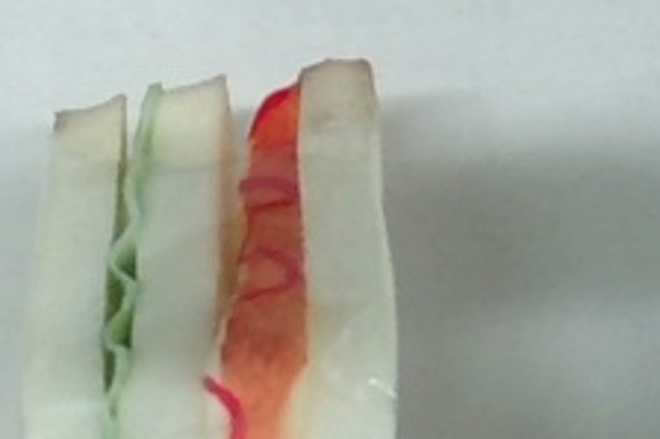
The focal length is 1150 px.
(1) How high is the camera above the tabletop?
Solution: 225 millimetres.
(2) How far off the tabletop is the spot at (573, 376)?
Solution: 0 millimetres.
